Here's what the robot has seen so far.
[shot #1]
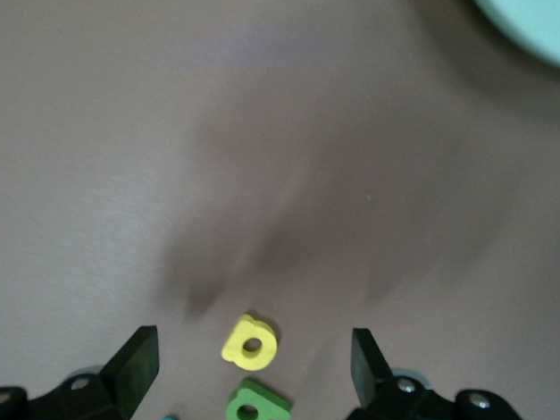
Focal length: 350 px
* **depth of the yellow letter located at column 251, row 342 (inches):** 7.2
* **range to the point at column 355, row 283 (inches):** 7.2
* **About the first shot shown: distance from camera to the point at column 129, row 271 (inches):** 6.8
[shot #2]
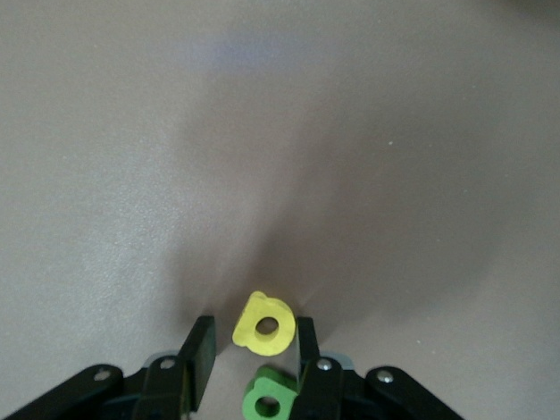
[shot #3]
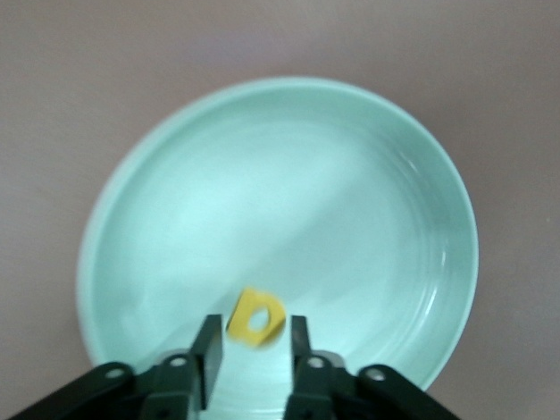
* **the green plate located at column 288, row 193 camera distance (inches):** 7.2
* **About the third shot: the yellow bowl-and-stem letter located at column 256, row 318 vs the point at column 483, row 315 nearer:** yellow bowl-and-stem letter located at column 256, row 318
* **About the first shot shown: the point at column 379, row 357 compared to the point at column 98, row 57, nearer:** point at column 379, row 357
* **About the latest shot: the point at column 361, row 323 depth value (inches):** 8.0
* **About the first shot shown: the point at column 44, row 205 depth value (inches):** 6.5
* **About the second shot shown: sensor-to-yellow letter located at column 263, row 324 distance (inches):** 6.2
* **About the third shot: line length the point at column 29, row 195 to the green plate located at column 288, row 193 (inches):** 4.9
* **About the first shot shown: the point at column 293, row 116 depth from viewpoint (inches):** 6.6
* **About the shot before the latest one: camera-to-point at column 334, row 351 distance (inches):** 6.4
